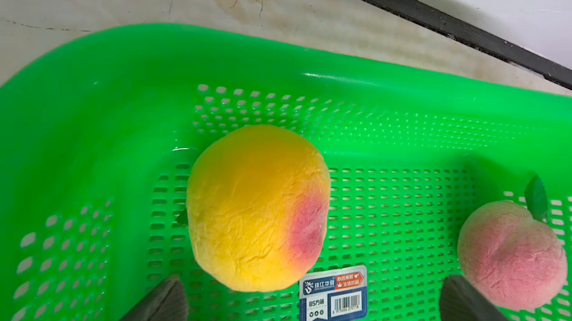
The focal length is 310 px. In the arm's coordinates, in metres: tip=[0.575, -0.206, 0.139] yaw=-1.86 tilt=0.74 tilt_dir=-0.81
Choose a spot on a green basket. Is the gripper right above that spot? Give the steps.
Green basket: pixel (52, 231)
Where the gripper would land: (271, 264)
Gap right in the picture ≈ -0.079 m
Gap up in the picture ≈ 0.017 m
Picture right, in the arm's axes = (cos(yaw), sin(yaw)) = (cos(-1.86), sin(-1.86)) = (-0.285, -0.958)
Picture up, in the arm's axes = (-sin(yaw), cos(yaw)) = (0.958, -0.285)
Move = gap right × picture right + gap up × picture up = -0.079 × (-0.285, -0.958) + 0.017 × (0.958, -0.285) = (0.039, 0.071) m
Goal = tip + move = (0.575, -0.206) + (0.039, 0.071) = (0.614, -0.135) m
Distance to move = √(0.039² + 0.071²) = 0.081 m
Lined up (within 0.02 m)? 0.081 ≥ 0.02, so no
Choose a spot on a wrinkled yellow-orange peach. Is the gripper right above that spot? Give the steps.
Wrinkled yellow-orange peach: pixel (258, 185)
Where the gripper would land: (271, 264)
Gap right in the picture ≈ -0.007 m
Gap up in the picture ≈ 0.031 m
Picture right, in the arm's axes = (cos(yaw), sin(yaw)) = (cos(-1.86), sin(-1.86)) = (-0.285, -0.958)
Picture up, in the arm's axes = (-sin(yaw), cos(yaw)) = (0.958, -0.285)
Move = gap right × picture right + gap up × picture up = -0.007 × (-0.285, -0.958) + 0.031 × (0.958, -0.285) = (0.032, -0.002) m
Goal = tip + move = (0.575, -0.206) + (0.032, -0.002) = (0.607, -0.208) m
Distance to move = √(0.032² + (-0.002)²) = 0.032 m
Lined up (within 0.02 m)? 0.032 ≥ 0.02, so no
